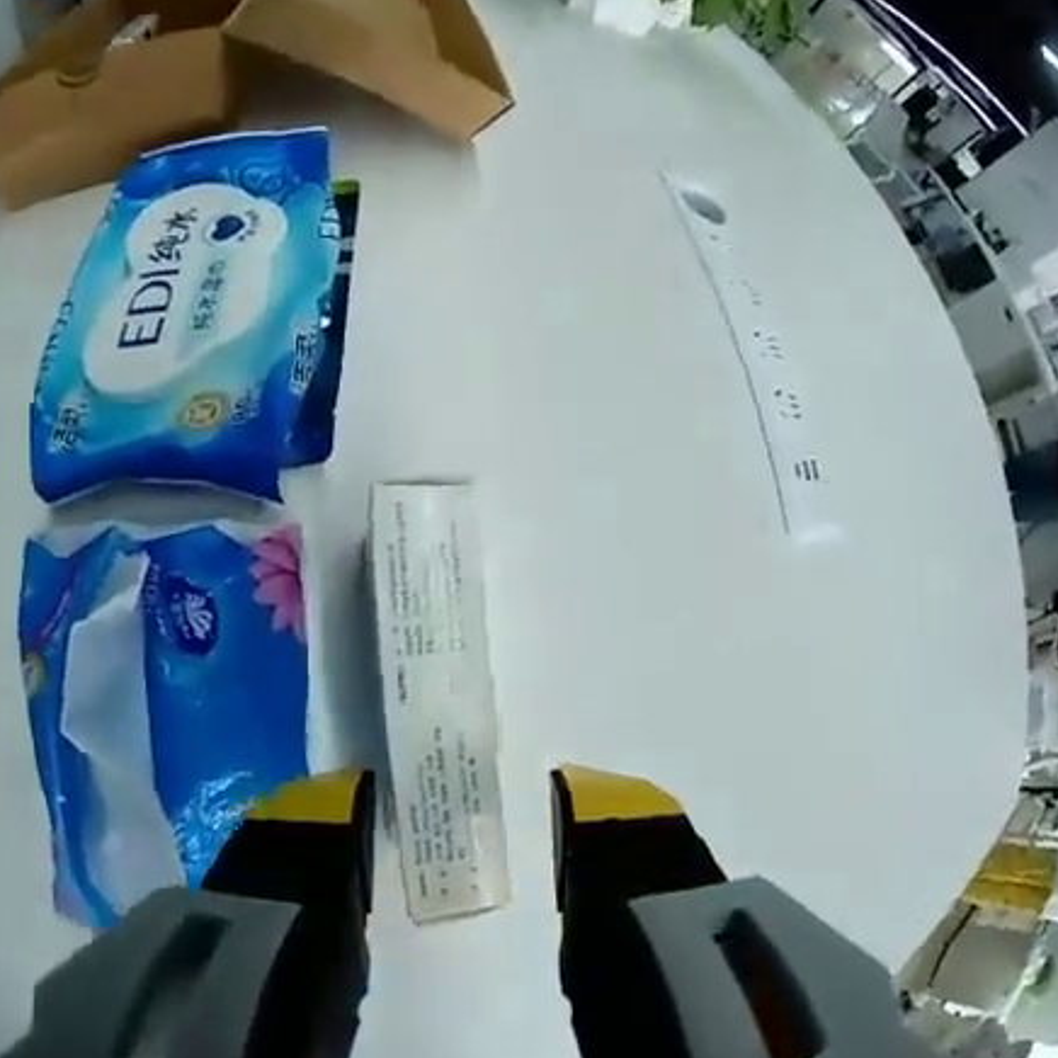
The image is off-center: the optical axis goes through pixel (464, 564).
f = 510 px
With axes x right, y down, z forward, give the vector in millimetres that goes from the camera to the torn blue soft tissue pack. (-73, 37, 103)
